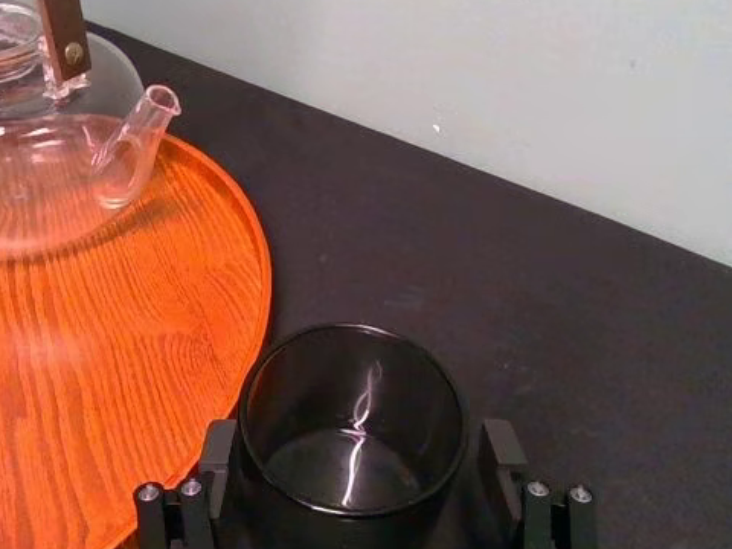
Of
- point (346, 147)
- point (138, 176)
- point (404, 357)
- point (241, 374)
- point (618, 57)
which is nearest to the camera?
point (404, 357)

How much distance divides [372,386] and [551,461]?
0.260 feet

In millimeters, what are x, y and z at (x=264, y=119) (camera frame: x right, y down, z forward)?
(-73, -111, 426)

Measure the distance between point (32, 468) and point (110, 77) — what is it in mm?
177

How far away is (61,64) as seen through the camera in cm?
24.5

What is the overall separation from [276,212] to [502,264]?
0.13 metres

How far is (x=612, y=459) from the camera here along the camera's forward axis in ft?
0.78

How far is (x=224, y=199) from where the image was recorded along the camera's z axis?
0.34 meters

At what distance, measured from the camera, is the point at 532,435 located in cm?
24.2

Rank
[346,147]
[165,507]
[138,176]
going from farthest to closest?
[346,147] > [138,176] > [165,507]

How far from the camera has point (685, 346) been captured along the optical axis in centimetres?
28.7

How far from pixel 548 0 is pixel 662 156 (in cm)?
10.5

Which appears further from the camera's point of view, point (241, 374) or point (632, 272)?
point (632, 272)

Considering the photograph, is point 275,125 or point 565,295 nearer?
point 565,295

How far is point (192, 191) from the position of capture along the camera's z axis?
344mm

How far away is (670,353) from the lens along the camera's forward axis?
0.28 meters

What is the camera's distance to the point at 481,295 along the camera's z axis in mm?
303

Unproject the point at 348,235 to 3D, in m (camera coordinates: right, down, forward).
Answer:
(-0.010, -0.022, 0.330)

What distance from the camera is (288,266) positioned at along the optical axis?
0.31m

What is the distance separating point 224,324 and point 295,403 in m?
0.08

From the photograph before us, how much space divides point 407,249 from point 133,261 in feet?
0.47

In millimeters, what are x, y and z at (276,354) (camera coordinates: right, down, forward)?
(-28, 25, 190)
